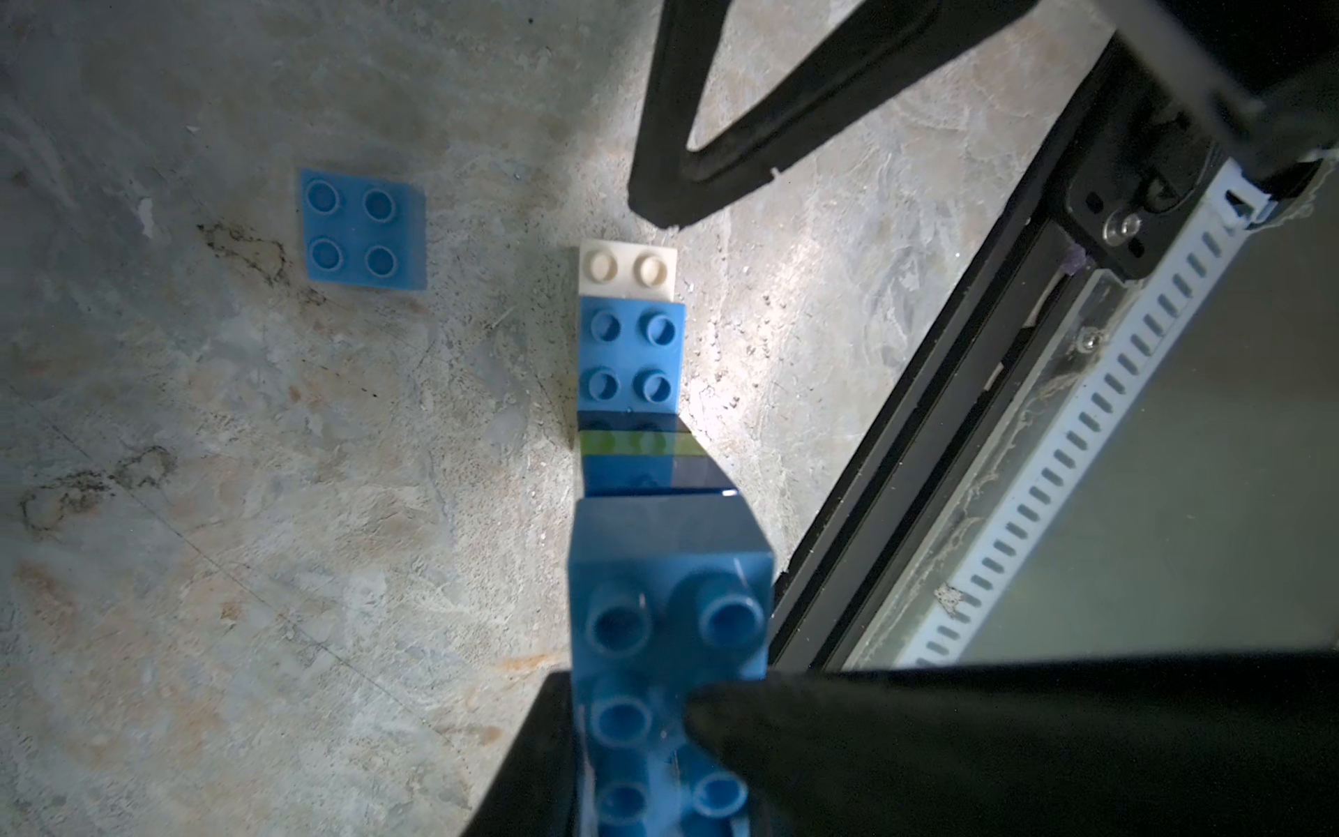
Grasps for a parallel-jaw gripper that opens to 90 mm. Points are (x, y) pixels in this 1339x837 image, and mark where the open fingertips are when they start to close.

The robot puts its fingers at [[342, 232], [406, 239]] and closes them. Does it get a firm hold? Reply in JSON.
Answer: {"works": false, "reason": "too_narrow"}

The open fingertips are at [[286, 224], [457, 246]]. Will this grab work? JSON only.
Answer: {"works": true}

